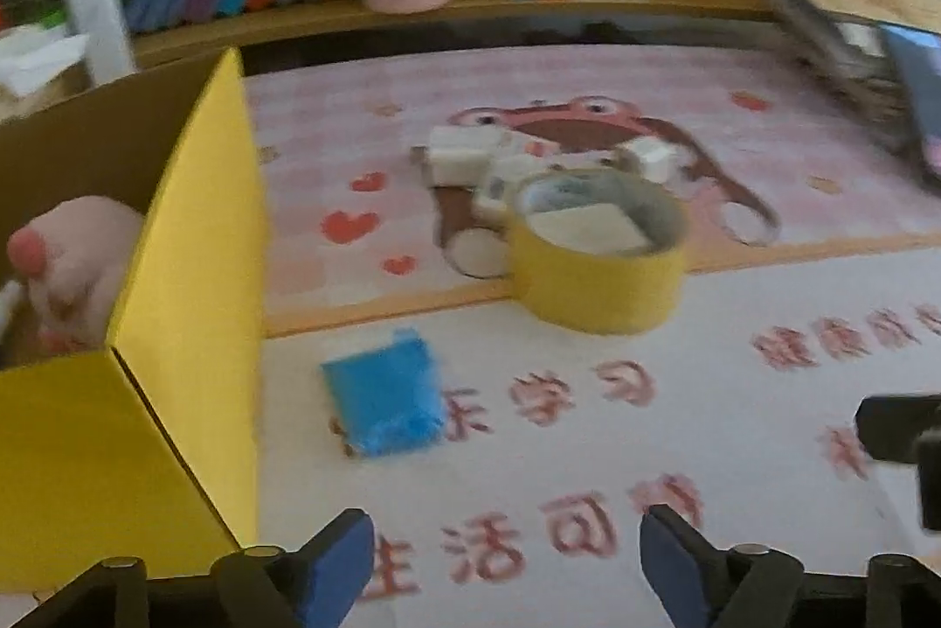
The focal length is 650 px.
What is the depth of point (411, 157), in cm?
41.8
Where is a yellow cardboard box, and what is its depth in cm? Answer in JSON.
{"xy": [186, 318], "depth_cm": 18.5}
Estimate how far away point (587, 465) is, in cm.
25.5
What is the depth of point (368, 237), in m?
0.357
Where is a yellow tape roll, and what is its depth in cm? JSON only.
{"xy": [597, 268], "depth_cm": 28.4}
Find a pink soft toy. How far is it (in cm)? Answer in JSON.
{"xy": [72, 268], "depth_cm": 23.5}
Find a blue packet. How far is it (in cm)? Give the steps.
Position in the image: (387, 394)
Endpoints: (337, 416), (440, 380)
Size in the image = sqrt((440 - 337)^2 + (416 - 380)^2) = 109 px
Real size: about 4.6 cm
Depth = focal length * real size / size in the image = 650 * 4.6 / 109 = 27.4 cm
